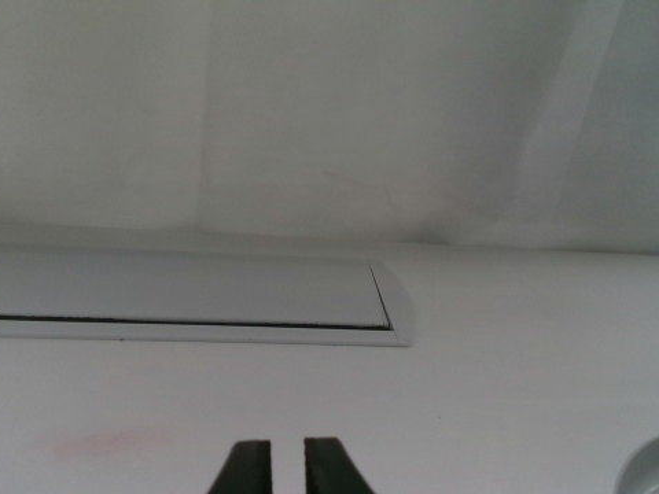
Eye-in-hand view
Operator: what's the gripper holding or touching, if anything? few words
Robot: nothing that can be seen
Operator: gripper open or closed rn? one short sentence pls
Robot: The gripper is slightly open, with a narrow gap between its fingers.
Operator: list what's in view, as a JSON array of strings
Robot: ["white flat surface", "grey rectangular panel with dark gaps along its edges", "pale grey-white backdrop", "faint pinkish smudge", "rounded grey object at the edge", "two dark gripper fingers"]
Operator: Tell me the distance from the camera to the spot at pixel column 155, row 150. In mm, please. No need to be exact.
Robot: 511 millimeters.
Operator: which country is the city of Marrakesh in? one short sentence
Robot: Marrakesh is in Morocco.
